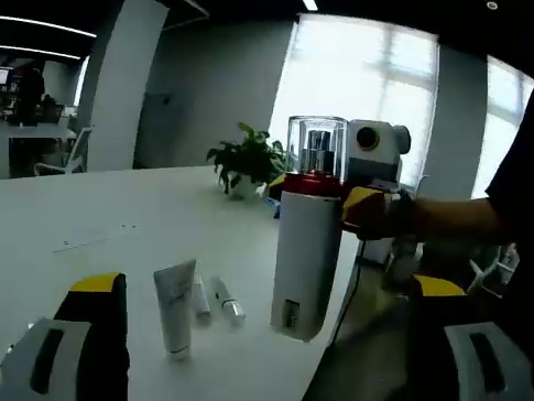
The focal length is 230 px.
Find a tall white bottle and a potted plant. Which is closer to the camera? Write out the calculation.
Tall white bottle: at (305, 258), depth: about 14.3 cm
Potted plant: at (247, 162), depth: about 107.0 cm
Compare the depths: 14.3 < 107.0
Answer: tall white bottle
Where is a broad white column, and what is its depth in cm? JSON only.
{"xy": [121, 82], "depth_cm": 234.8}
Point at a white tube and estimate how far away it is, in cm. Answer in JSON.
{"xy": [175, 304], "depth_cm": 22.7}
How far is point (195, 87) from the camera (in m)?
3.158
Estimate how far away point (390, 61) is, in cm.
211.4
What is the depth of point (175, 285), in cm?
22.5
